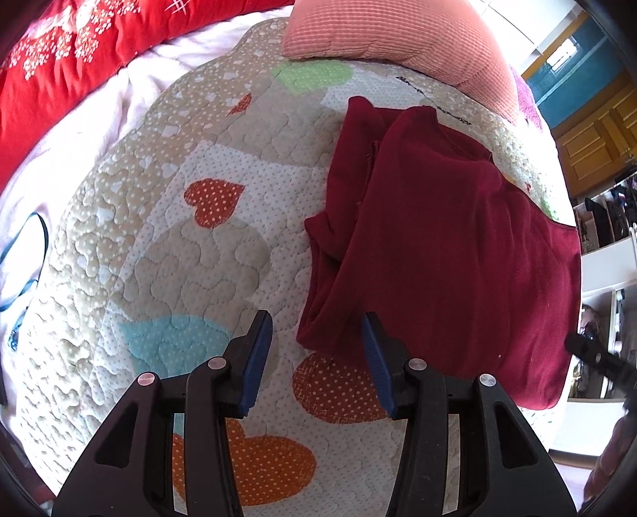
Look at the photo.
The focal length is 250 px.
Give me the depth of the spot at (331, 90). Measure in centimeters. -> 20.9 cm.
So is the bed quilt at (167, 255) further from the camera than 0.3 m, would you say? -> No.
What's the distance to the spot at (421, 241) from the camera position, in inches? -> 6.0 in.
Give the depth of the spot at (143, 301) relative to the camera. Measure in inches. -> 5.5 in.
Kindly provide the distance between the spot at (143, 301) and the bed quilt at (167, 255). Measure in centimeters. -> 3.8 cm.
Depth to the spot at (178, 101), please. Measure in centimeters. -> 18.1 cm.
